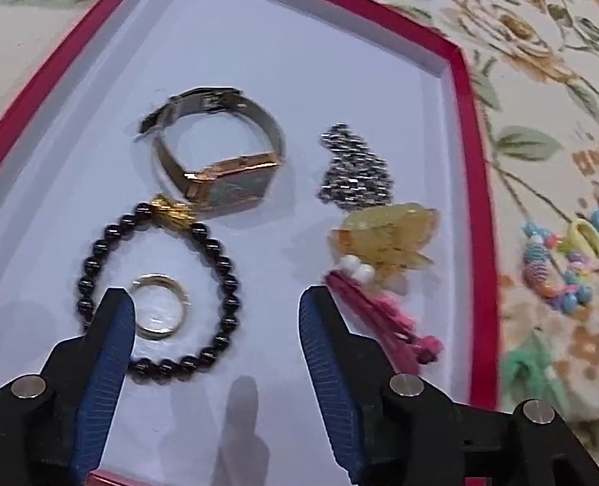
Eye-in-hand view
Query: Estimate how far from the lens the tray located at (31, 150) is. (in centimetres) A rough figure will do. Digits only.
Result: 16
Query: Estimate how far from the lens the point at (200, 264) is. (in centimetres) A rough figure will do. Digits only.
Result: 18
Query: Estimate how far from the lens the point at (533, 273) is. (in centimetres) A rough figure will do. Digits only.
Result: 23
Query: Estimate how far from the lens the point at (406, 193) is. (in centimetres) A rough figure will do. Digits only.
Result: 24
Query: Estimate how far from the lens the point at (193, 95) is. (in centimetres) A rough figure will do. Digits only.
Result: 20
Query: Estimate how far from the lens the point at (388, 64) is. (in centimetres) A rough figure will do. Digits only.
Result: 29
